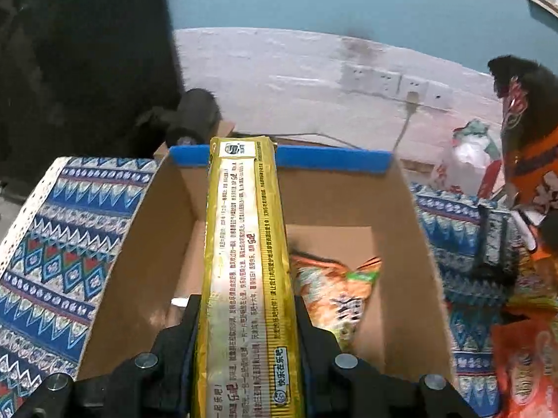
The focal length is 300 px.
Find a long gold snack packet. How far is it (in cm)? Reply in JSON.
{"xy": [245, 278], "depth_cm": 10.2}
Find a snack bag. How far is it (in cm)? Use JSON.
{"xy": [337, 293], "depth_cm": 23.5}
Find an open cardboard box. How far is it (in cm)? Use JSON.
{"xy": [142, 248], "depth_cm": 24.6}
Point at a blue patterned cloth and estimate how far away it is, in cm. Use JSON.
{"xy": [48, 268], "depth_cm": 33.9}
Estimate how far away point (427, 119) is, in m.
0.761
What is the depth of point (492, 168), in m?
0.590
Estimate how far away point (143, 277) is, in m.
0.246
